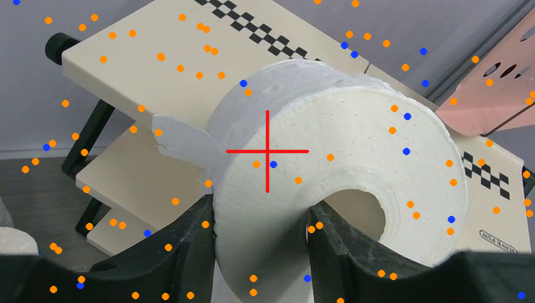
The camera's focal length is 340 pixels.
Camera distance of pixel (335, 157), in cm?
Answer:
12.8 centimeters
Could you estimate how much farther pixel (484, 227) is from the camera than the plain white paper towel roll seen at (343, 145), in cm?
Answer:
20.9 centimeters
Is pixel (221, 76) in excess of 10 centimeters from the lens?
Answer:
Yes
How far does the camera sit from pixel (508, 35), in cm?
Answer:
30.9 centimeters
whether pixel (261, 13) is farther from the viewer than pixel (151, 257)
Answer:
Yes
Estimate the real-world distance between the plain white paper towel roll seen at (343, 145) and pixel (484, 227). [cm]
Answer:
29.3 centimeters
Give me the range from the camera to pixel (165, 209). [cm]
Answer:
44.2 centimeters
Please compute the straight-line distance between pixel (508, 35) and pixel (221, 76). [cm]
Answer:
26.6 centimeters
